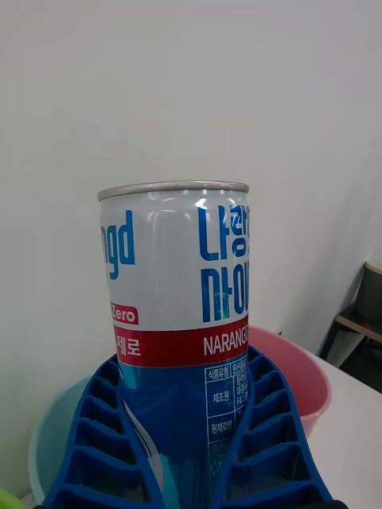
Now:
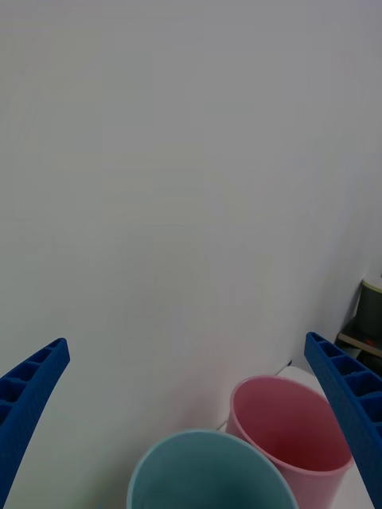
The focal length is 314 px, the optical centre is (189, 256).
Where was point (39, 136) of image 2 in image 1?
out of view
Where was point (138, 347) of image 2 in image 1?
[86, 268]
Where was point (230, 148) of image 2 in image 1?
[206, 46]
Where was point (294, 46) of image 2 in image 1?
out of view
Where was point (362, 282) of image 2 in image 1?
[365, 265]
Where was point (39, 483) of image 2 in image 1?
out of view
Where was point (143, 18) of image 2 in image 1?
out of view
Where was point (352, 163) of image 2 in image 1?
[360, 117]
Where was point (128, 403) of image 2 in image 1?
[74, 335]
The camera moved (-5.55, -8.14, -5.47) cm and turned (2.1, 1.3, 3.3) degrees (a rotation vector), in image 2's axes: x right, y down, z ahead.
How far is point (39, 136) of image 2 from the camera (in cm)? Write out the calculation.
Same point in image 1: out of view, so can't triangulate
Estimated depth ≈ 23.5 cm
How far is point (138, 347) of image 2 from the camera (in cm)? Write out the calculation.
Same point in image 1: (86, 268)
Lens distortion: small
With the camera's turn undone = (86, 268) rotated by (-2.1, -1.3, -3.3) degrees = (79, 286)
Shift in y = 286 − 347 = -61 px
Pixels from centre = 286 − 256 = 30 px
Depth = (focal length × move down − pixels from centre × move ahead) ÷ shift = (314 × (-8.14) − 30 × (-5.47)) ÷ (-61) = (-2555.96 − (-164.1)) ÷ (-61) = -2391.86 ÷ (-61) = 39.2 cm
